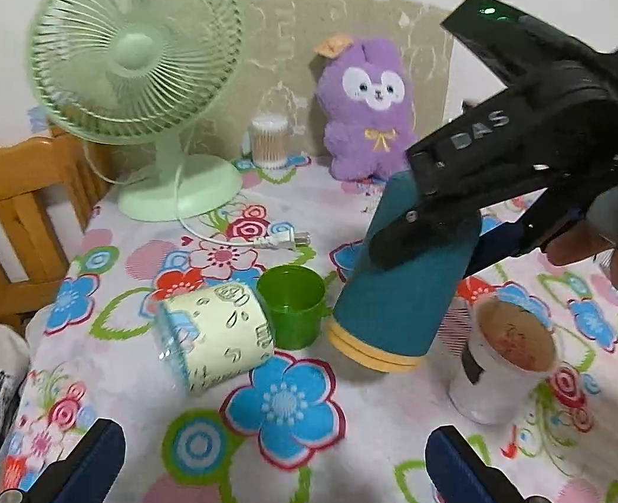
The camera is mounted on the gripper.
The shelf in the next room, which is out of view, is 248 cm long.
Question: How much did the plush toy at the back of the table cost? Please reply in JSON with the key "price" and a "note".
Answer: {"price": null, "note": "The photo doesn't show what the plush toy cost, so I can't tell."}

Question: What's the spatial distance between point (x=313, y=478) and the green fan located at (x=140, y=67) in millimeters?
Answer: about 352 mm

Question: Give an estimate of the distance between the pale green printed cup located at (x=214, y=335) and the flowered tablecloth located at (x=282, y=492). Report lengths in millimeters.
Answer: about 107 mm

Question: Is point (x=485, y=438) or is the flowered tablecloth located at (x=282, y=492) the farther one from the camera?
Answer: point (x=485, y=438)

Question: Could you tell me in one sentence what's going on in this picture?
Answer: A black gripper reaches in from the right and holds a cup above a table with a flowery cloth, with other cups, a fan and a plush toy around it.

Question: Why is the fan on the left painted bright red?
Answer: The fan isn't red; it's pale green.

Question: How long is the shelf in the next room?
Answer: The shelf in the next room is 248 cm long.

